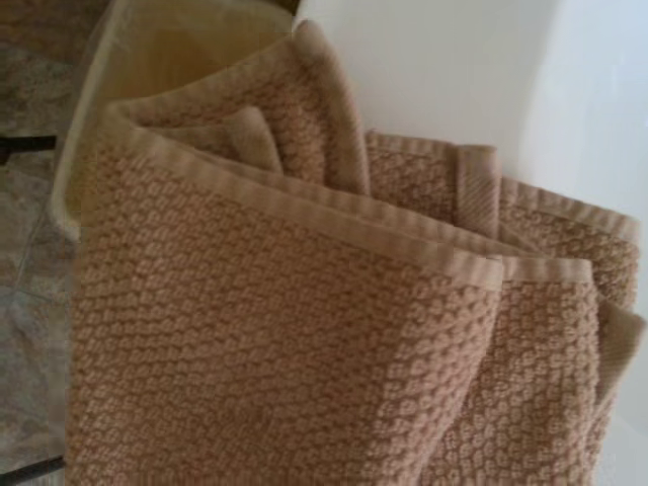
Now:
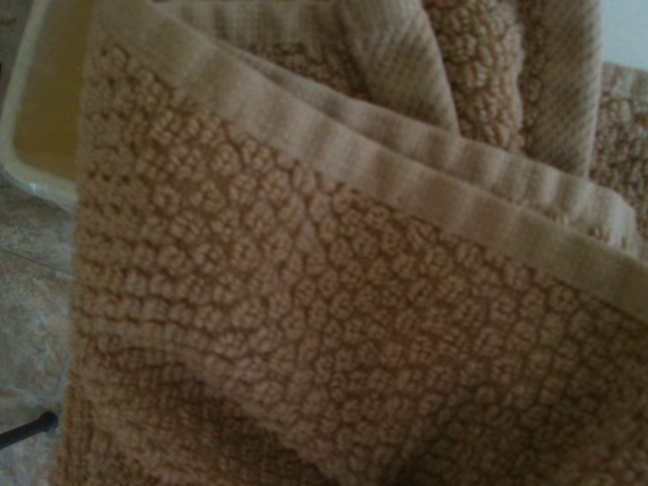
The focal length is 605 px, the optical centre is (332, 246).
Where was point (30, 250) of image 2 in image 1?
[68, 298]
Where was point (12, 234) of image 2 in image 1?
[53, 283]
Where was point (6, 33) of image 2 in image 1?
[51, 108]
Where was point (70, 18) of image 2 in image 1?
[113, 98]
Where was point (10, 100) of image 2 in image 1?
[63, 166]
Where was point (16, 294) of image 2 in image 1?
[54, 337]
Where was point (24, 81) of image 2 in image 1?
[75, 150]
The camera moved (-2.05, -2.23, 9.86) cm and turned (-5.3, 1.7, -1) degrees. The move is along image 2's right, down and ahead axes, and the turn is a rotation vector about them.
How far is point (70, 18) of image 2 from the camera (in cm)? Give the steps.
Same point in image 1: (113, 98)
Lens distortion: small
Without the rotation = (113, 98) rotated by (5.3, -1.7, 1) degrees = (89, 31)
Disparity in x = 89 - 70 = 19 px
Pixels from centre = 89 - 332 = -243 px
Depth = (focal length * move right - pixels from centre * move ahead) / disparity = (605 * (-2.05) - (-243) * 9.86) / 19 = (-1240.25 - (-2395.98)) / 19 = 1155.73 / 19 = 60.8 cm
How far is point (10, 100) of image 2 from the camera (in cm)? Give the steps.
Same point in image 1: (63, 166)
Lens distortion: small
Without the rotation = (63, 166) rotated by (5.3, -1.7, 1) degrees = (38, 102)
Disparity in x = 38 - 10 = 28 px
Pixels from centre = 38 - 332 = -294 px
Depth = (focal length * move right - pixels from centre * move ahead) / disparity = (605 * (-2.05) - (-294) * 9.86) / 28 = (-1240.25 - (-2898.84)) / 28 = 1658.59 / 28 = 59.2 cm
